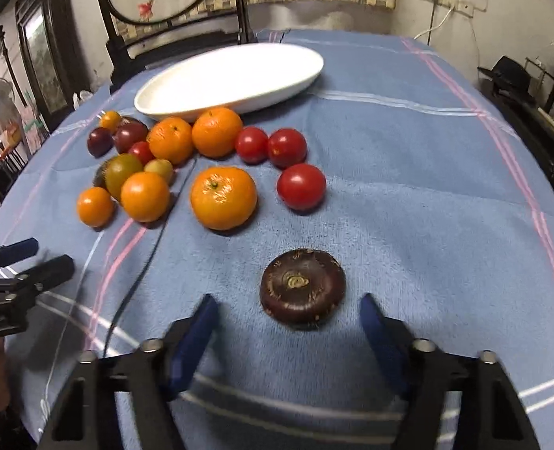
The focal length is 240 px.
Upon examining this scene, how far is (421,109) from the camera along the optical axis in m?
0.230

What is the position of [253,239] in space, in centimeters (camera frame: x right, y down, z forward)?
(-1.5, 0.9, 15.0)

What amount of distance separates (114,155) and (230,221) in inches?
8.41

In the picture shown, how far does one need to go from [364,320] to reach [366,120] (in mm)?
199

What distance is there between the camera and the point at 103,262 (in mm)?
151

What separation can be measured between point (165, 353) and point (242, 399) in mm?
53

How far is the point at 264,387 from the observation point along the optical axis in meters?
0.099

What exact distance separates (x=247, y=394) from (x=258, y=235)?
9.4 cm

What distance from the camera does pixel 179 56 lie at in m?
0.462

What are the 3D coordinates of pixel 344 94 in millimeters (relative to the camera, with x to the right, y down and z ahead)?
(79, -159, 256)

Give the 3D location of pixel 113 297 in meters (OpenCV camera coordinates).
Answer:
(-0.112, 0.048, 0.132)

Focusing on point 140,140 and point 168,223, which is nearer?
point 168,223

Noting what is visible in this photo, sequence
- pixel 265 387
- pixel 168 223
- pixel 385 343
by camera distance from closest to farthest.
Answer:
pixel 385 343 → pixel 265 387 → pixel 168 223

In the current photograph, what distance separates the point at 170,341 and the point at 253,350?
0.164 ft

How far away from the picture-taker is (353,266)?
130 mm

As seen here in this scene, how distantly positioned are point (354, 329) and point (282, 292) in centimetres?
4.3

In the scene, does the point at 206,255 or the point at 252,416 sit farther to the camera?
the point at 206,255

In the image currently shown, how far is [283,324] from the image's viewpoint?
11.8cm

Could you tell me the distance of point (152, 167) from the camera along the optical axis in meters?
0.177

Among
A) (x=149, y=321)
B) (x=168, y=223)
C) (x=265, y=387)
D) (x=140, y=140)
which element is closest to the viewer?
(x=265, y=387)

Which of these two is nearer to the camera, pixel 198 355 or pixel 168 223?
pixel 198 355

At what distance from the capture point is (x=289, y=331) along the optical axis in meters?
0.115

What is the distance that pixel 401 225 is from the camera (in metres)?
0.140
